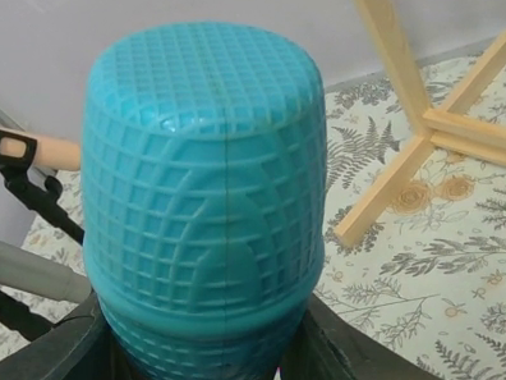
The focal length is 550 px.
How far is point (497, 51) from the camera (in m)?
0.535
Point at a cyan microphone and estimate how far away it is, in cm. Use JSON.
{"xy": [205, 145], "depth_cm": 7.3}
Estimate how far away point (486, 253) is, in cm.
44.5
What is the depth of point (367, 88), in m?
0.640
